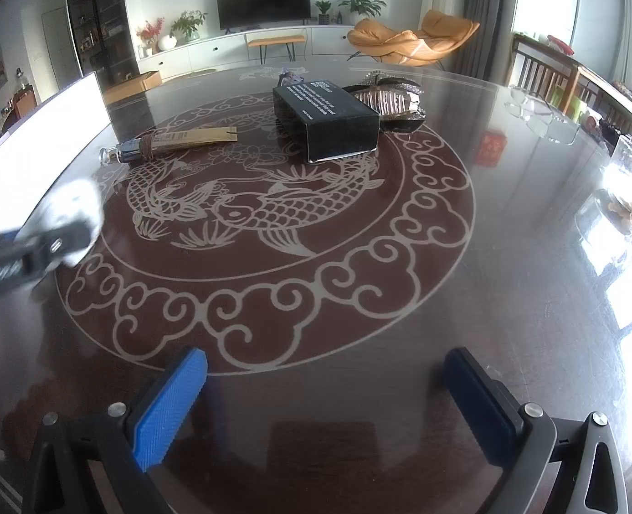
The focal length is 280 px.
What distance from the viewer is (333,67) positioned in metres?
0.423

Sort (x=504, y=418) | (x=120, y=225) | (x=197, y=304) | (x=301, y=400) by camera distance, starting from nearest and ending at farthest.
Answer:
(x=504, y=418), (x=301, y=400), (x=197, y=304), (x=120, y=225)

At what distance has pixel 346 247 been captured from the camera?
0.160m

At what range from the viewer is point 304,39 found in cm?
197.5

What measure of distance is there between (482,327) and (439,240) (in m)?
0.061

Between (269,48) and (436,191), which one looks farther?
(269,48)

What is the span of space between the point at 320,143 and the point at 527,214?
0.178 meters

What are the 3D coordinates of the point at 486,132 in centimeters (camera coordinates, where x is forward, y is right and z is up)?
(27.2, 20.5, 15.5)

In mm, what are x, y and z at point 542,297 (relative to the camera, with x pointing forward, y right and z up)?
(133, 143, -24)

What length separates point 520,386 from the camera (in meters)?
0.103

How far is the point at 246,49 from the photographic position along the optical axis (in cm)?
217.4

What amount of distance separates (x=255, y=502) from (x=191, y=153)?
0.272 metres

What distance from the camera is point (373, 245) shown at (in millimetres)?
161

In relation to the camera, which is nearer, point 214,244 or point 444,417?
point 444,417

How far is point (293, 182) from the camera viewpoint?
200 mm

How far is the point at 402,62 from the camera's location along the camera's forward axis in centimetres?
158.9

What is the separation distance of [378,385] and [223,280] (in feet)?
0.317

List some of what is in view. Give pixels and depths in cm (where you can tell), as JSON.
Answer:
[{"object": "glove", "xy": [75, 210]}, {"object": "black box", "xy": [326, 119], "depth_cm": 19.0}, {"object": "sparkly hair clip", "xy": [387, 96]}, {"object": "small bottle", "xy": [173, 142], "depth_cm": 23.2}, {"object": "table", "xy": [524, 251], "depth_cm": 15.6}]
